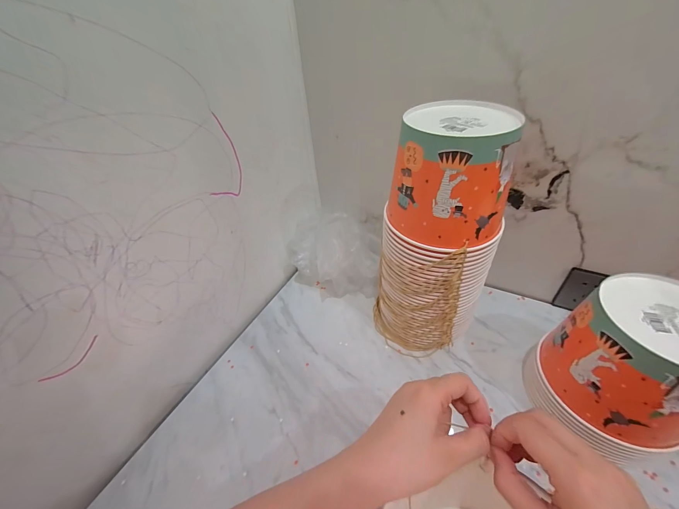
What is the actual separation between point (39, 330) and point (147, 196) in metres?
0.173

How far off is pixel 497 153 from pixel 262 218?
1.261 ft

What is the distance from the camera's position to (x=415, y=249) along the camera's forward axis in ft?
1.247

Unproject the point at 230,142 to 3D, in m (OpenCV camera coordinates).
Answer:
(-0.160, -0.164, 0.423)

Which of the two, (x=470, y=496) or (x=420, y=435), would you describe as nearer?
(x=420, y=435)

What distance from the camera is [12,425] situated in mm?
298

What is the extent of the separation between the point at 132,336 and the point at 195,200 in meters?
0.200

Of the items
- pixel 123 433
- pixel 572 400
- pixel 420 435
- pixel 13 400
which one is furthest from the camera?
pixel 123 433

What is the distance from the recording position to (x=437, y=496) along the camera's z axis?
0.338 metres

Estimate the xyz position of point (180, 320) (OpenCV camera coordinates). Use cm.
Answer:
(-24.3, 10.1, 43.8)

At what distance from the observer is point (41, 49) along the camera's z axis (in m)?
0.234

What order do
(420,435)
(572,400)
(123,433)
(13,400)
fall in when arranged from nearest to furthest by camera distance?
(420,435), (13,400), (572,400), (123,433)

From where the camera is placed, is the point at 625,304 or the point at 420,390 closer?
the point at 420,390

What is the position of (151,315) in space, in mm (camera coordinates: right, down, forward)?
(-258, 84, 394)

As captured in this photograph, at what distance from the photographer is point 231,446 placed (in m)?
0.406

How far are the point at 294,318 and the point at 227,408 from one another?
188mm

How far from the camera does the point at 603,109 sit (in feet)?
1.186

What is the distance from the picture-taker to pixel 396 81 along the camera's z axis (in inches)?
18.34

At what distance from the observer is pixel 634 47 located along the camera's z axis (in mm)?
322

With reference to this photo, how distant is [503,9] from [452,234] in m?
0.278

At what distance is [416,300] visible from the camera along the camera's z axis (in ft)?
1.419

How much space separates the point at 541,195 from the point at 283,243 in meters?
0.464

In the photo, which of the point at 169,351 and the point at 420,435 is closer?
the point at 420,435
